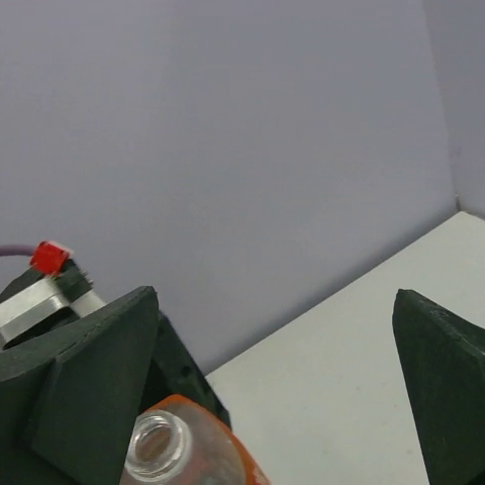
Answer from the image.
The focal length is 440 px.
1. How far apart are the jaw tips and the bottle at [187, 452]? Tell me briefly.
roughly 9.9 cm
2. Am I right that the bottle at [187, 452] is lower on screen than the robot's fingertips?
yes
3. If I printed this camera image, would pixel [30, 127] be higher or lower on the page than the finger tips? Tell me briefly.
In the camera image, pixel [30, 127] appears higher than the finger tips.
